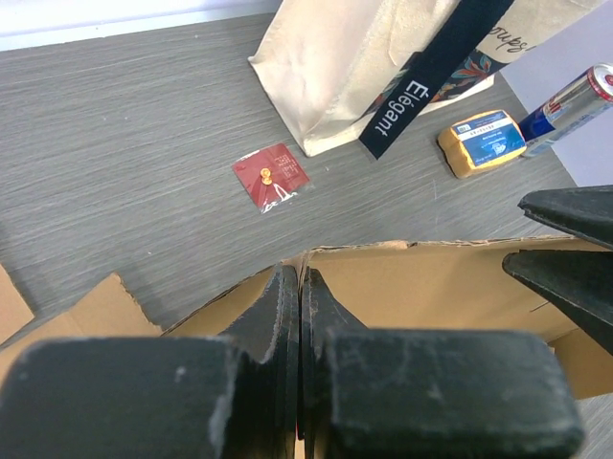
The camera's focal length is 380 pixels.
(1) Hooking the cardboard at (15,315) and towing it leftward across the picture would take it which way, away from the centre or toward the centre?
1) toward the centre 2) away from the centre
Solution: 2) away from the centre
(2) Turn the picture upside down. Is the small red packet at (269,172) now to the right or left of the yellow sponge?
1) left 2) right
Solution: 2) right
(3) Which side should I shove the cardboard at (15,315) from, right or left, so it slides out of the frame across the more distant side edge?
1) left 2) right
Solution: 1) left
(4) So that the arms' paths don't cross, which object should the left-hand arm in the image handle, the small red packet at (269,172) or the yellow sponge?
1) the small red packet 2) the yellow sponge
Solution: 1) the small red packet
